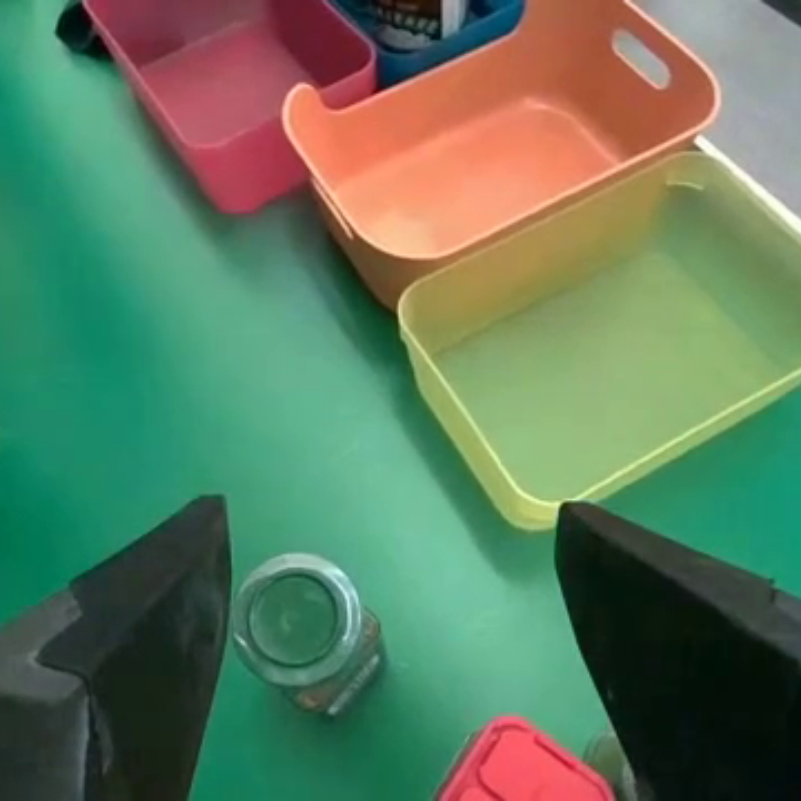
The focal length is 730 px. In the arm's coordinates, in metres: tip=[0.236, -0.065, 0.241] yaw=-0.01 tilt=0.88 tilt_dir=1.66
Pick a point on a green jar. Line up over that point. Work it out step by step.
Green jar: pixel (305, 630)
Going straight down, the gripper lands at: (418, 719)
Gap right in the picture ≈ -0.035 m
Gap up in the picture ≈ 0.016 m
Picture right, in the arm's axes = (cos(yaw), sin(yaw)) = (cos(-0.01), sin(-0.01)) = (1.000, -0.010)
Picture up, in the arm's axes = (-sin(yaw), cos(yaw)) = (0.010, 1.000)
Move = gap right × picture right + gap up × picture up = -0.035 × (1.000, -0.010) + 0.016 × (0.010, 1.000) = (-0.035, 0.016) m
Goal = tip + move = (0.236, -0.065) + (-0.035, 0.016) = (0.201, -0.049) m
Distance to move = √((-0.035)² + 0.016²) = 0.038 m
Lined up before moving (within 0.02 m)? 0.038 ≥ 0.02, so no
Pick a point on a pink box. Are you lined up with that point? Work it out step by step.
Pink box: pixel (515, 764)
Going straight down, the gripper lands at: (418, 719)
Gap right in the picture ≈ 0.031 m
Gap up in the picture ≈ -0.023 m
Picture right, in the arm's axes = (cos(yaw), sin(yaw)) = (cos(-0.01), sin(-0.01)) = (1.000, -0.010)
Picture up, in the arm's axes = (-sin(yaw), cos(yaw)) = (0.010, 1.000)
Move = gap right × picture right + gap up × picture up = 0.031 × (1.000, -0.010) + (-0.023) × (0.010, 1.000) = (0.031, -0.023) m
Goal = tip + move = (0.236, -0.065) + (0.031, -0.023) = (0.267, -0.088) m
Distance to move = √(0.031² + (-0.023)²) = 0.039 m
Lined up (within 0.02 m)? 0.039 ≥ 0.02, so no
